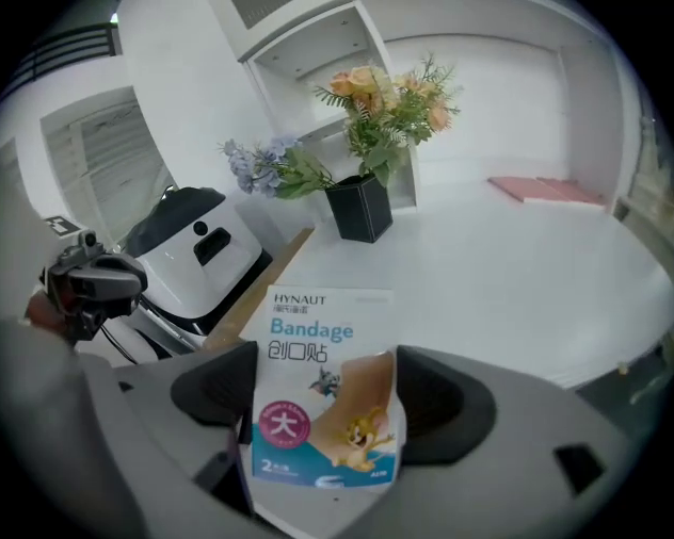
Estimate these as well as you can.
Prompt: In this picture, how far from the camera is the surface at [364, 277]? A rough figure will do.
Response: Approximately 26 cm.

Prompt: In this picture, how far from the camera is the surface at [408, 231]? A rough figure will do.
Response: Approximately 31 cm.

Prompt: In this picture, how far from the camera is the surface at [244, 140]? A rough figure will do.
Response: Approximately 53 cm.

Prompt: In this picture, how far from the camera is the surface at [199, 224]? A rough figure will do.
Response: Approximately 45 cm.

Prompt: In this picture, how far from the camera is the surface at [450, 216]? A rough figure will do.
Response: Approximately 30 cm.

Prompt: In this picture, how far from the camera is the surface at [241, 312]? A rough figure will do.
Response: Approximately 41 cm.

